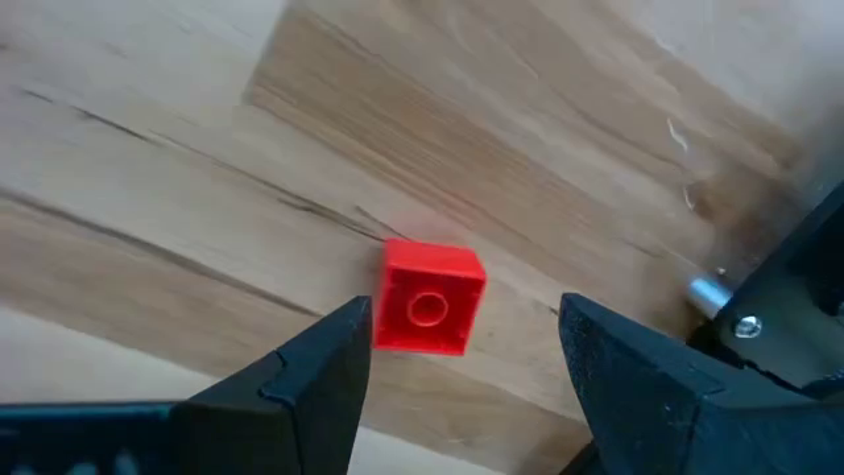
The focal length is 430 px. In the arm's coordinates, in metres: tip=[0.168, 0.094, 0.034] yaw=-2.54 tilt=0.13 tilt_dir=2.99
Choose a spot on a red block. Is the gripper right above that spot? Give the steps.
Red block: pixel (435, 276)
Going straight down, the gripper lands at: (453, 255)
Offset right in the image ≈ -0.006 m
Offset up in the image ≈ -0.004 m
Image right, in the arm's axes = (cos(yaw), sin(yaw)) = (cos(-2.54), sin(-2.54)) = (-0.824, -0.566)
Image up, in the arm's axes = (-sin(yaw), cos(yaw)) = (0.566, -0.824)
Move = offset right × image right + offset up × image up = -0.006 × (-0.824, -0.566) + (-0.004) × (0.566, -0.824) = (0.003, 0.007) m
Goal = tip + move = (0.168, 0.094) + (0.003, 0.007) = (0.171, 0.101) m
Distance to move = √(0.003² + 0.007²) = 0.008 m
Lined up (within 0.02 m)? 0.008 < 0.02, so yes
